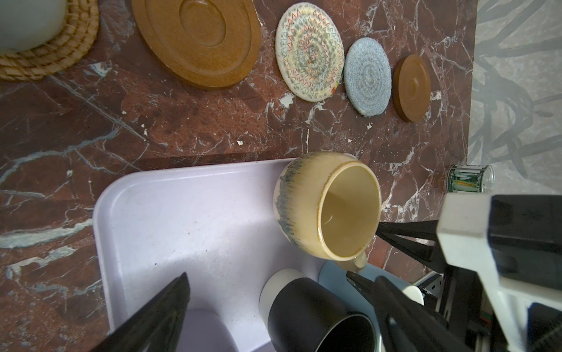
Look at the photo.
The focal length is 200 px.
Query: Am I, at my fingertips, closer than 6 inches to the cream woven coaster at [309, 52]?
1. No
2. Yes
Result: 1. No
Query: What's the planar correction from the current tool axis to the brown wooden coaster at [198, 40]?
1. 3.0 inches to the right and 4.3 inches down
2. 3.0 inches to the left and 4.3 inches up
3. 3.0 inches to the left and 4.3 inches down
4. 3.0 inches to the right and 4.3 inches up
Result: 2. 3.0 inches to the left and 4.3 inches up
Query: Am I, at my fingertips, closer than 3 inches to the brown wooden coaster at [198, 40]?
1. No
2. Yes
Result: 1. No
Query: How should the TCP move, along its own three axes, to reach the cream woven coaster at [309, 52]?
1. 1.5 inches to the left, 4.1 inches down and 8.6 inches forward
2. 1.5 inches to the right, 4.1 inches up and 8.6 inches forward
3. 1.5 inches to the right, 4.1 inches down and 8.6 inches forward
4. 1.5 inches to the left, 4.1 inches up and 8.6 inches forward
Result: 2. 1.5 inches to the right, 4.1 inches up and 8.6 inches forward
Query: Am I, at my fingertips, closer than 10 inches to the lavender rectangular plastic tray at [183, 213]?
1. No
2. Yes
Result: 2. Yes
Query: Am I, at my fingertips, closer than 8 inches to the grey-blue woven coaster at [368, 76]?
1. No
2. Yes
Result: 1. No
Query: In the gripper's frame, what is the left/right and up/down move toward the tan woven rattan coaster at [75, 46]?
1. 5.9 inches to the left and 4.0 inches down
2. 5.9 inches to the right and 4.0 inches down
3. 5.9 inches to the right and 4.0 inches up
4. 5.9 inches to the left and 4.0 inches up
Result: 4. 5.9 inches to the left and 4.0 inches up
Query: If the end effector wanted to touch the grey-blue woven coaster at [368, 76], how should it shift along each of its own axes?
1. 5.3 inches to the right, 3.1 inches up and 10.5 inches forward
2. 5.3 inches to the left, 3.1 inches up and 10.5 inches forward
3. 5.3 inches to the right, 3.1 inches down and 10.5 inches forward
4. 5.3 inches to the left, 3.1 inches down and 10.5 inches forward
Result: 1. 5.3 inches to the right, 3.1 inches up and 10.5 inches forward
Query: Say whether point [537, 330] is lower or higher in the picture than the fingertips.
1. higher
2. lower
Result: 2. lower
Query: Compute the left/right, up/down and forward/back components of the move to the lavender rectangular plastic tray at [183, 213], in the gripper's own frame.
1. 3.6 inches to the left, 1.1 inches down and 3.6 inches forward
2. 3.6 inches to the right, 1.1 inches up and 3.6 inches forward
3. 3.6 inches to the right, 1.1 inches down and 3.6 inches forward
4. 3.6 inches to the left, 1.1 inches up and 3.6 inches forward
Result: 1. 3.6 inches to the left, 1.1 inches down and 3.6 inches forward
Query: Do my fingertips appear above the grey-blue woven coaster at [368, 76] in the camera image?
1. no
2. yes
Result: 1. no
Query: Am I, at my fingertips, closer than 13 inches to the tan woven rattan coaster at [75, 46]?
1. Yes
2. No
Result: 1. Yes
